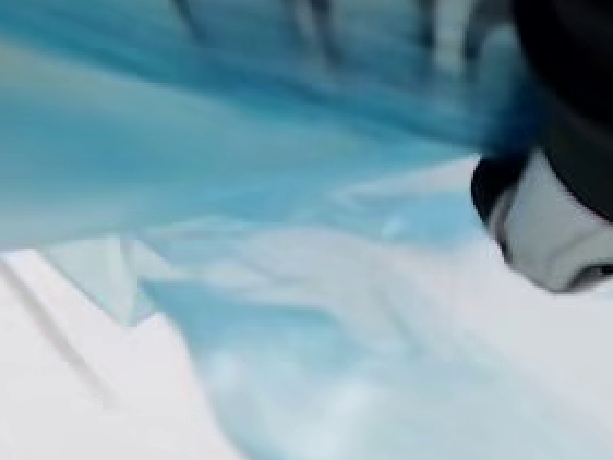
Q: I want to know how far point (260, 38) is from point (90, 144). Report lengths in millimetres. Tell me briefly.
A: Looks like 52 millimetres.
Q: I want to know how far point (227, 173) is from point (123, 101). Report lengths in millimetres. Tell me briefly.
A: Looks like 27 millimetres.
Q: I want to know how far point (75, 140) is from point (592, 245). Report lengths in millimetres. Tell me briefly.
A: Looks like 113 millimetres.
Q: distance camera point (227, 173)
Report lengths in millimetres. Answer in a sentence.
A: I'd say 142 millimetres.
